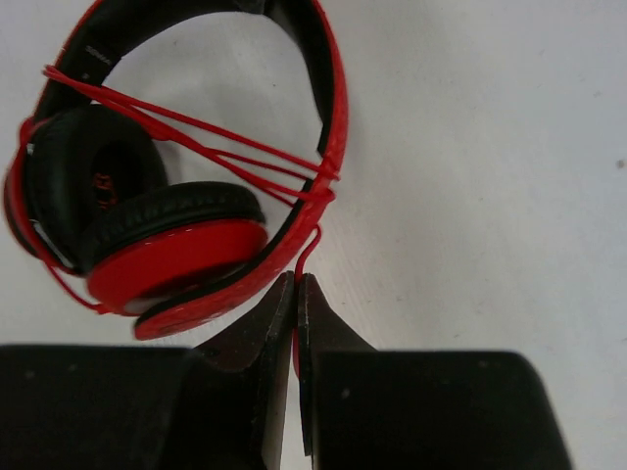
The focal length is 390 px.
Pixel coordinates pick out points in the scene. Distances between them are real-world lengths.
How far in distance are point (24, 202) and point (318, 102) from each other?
13.5cm

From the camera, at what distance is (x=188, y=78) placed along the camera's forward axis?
0.26 m

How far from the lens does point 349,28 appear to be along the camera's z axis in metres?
0.28

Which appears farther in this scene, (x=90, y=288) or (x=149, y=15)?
(x=149, y=15)

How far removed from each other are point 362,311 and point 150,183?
6.08 inches

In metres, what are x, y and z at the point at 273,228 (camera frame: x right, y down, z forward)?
(-0.027, -0.008, 0.259)

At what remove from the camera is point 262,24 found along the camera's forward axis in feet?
0.89

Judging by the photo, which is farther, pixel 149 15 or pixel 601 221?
pixel 601 221

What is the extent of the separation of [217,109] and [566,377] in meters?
0.31

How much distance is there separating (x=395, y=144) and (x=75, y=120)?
19.3cm

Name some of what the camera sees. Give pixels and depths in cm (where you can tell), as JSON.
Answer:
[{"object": "red ear cup", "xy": [177, 258], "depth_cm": 15.2}, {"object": "thin red cable", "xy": [200, 126]}]

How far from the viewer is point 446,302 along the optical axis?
26.4cm

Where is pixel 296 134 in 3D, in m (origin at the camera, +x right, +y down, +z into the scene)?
(-0.012, -0.074, 0.266)

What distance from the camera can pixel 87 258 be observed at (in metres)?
0.15

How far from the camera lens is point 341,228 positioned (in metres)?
0.26

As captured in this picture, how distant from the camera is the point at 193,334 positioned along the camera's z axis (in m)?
0.25

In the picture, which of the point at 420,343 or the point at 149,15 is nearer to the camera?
the point at 149,15

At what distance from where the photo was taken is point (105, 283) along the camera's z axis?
153mm
